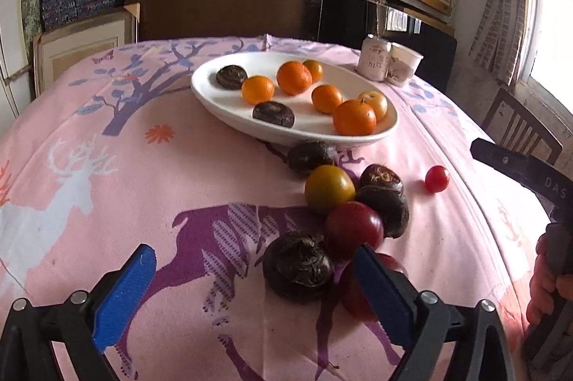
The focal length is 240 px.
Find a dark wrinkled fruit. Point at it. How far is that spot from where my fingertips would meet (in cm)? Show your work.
Where the fingertips would meet: at (253, 242), depth ≈ 13.1 cm
Dark wrinkled fruit: at (297, 268), depth ≈ 12.2 cm
Ahead = object depth - fingertip depth = 12.2 - 13.1 = -0.9 cm
Right of the fingertips ≈ 2.3 cm
Down from the fingertips ≈ 1.2 cm
Straight-line distance = √(ahead² + right² + down²) = √((-0.9)² + 2.3² + 1.2²) = 2.7 cm
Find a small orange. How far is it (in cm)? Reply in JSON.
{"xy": [326, 97], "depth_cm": 25.8}
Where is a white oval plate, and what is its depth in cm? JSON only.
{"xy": [312, 125], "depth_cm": 25.4}
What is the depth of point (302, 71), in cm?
28.5
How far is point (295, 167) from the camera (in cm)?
18.8
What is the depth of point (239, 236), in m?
0.161
